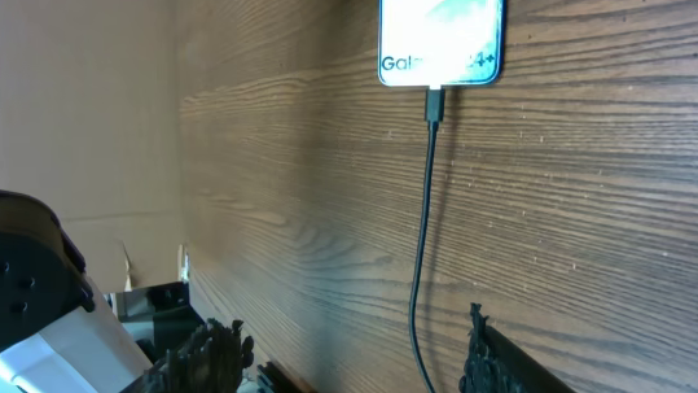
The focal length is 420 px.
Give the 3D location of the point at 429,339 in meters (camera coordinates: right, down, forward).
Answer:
(0.060, 0.106, 0.313)

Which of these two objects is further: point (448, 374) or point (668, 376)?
point (448, 374)

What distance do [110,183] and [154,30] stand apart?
0.302m

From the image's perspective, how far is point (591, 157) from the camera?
0.207 m

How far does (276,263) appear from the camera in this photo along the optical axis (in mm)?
523

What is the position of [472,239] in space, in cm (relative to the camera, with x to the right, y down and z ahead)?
(8.0, 2.8, 27.3)

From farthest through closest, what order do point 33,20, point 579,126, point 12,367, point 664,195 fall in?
point 33,20 → point 12,367 → point 579,126 → point 664,195

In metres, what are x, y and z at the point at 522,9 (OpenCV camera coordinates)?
(0.097, -0.104, 0.229)

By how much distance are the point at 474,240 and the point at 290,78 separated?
278 mm

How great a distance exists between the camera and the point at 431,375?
1.030 ft

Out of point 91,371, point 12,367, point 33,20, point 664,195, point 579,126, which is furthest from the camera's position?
point 33,20

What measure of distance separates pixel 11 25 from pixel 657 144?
884 millimetres

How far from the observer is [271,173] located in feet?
1.676

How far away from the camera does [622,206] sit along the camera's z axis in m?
0.197

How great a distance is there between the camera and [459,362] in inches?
11.46

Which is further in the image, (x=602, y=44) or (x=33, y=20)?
(x=33, y=20)

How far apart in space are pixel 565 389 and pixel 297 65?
0.418 meters

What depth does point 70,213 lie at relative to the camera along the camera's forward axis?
2.475 ft

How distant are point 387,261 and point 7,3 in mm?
761

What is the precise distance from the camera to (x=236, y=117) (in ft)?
1.927

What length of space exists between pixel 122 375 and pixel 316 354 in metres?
0.218

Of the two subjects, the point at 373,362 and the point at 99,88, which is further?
the point at 99,88

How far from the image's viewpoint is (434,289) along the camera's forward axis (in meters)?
0.305
